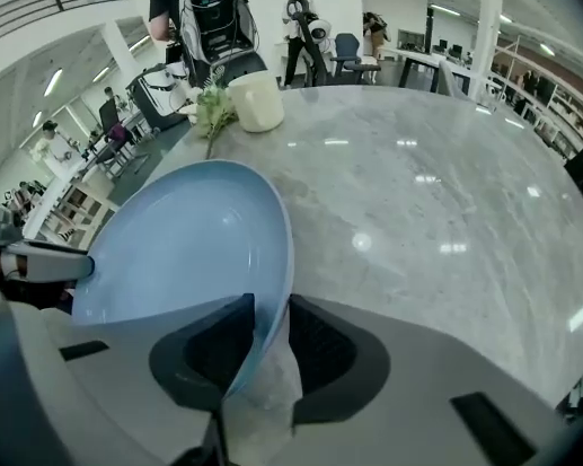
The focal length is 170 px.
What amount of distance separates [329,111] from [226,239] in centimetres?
32.0

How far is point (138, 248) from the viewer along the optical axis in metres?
0.150

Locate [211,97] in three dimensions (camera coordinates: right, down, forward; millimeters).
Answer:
(-180, -315, 295)

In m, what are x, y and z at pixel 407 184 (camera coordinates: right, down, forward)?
(0.144, -0.055, 0.186)

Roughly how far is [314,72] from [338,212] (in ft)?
4.500

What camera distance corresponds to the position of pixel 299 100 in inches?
12.99

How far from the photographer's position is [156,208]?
0.166 metres

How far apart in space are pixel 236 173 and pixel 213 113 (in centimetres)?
25.0

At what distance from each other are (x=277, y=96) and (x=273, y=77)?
35 millimetres

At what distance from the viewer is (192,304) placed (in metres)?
0.135

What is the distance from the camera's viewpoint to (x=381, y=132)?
0.241 metres

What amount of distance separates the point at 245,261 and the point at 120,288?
0.154 metres

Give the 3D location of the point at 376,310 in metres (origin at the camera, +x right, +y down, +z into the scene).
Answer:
(0.070, 0.065, 0.132)

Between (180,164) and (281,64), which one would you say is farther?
(281,64)

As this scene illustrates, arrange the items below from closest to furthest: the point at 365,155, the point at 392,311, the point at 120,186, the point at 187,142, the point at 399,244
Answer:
the point at 392,311
the point at 399,244
the point at 365,155
the point at 187,142
the point at 120,186

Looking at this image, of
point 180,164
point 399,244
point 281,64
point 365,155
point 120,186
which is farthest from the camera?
point 281,64

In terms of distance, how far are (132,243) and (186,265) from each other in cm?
8.6

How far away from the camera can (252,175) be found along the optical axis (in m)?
0.142

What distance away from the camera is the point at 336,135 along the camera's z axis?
246 mm

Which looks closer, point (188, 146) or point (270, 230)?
point (270, 230)

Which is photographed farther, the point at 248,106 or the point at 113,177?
the point at 113,177

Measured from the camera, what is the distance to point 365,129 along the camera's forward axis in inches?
9.76

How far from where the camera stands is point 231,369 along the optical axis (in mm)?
79
